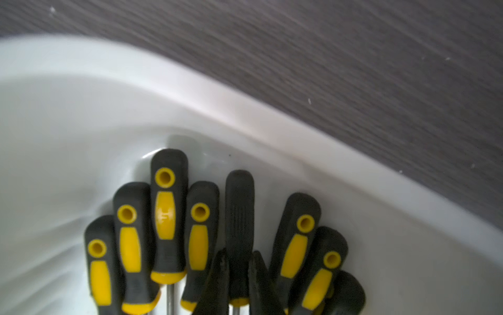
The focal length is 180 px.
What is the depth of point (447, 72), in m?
0.096
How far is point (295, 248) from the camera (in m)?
0.087
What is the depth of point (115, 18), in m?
0.084
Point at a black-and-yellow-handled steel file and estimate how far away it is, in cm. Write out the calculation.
Pixel: (201, 217)
Edges: (184, 245), (214, 247)
Span in the image = sqrt((214 - 184)^2 + (247 - 245)^2) = 30 px
True span: about 1.4 cm
Depth = focal length * true span / span in the image = 180 * 1.4 / 30 = 8.4 cm
